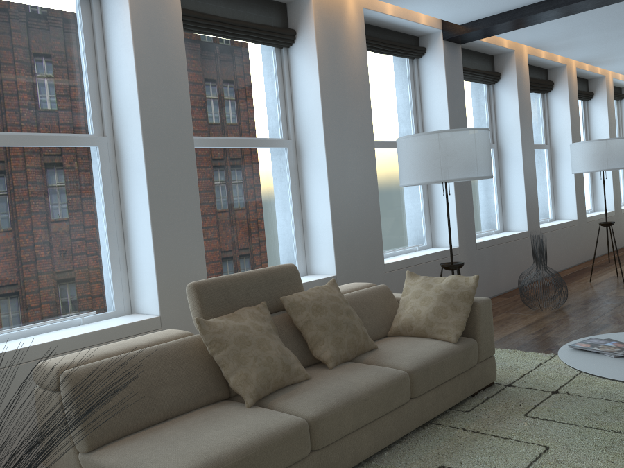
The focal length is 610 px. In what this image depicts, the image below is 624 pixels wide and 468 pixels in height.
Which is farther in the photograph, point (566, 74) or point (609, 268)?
point (566, 74)

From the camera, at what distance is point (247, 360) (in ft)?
9.65

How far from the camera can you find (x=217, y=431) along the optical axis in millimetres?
2538

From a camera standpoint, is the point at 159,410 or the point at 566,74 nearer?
the point at 159,410

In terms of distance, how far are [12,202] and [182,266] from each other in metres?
1.08

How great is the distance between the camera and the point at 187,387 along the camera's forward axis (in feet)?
9.35

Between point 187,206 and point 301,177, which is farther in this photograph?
point 301,177

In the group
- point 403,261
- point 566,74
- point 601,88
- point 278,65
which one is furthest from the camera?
point 601,88

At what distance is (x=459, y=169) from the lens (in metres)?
4.39

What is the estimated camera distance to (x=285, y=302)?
343 centimetres

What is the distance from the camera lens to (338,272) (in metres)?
5.15

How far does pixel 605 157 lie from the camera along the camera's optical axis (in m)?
7.23

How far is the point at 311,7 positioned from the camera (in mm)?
5028

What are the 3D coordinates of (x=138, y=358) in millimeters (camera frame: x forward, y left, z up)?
(2780, 790, -567)

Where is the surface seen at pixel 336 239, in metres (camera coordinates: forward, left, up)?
(5.15, -0.20, -0.05)

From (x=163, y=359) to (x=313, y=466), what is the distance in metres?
0.83

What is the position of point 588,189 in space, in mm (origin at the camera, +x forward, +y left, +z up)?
(10810, -4799, 772)

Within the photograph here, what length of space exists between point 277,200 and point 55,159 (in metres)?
1.92

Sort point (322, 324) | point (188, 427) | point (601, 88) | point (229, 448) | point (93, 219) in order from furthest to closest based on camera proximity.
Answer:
1. point (601, 88)
2. point (93, 219)
3. point (322, 324)
4. point (188, 427)
5. point (229, 448)

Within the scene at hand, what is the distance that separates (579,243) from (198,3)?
721cm

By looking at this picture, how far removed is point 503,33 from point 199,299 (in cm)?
537

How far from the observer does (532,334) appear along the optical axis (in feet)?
17.5

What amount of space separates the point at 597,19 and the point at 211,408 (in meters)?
6.16
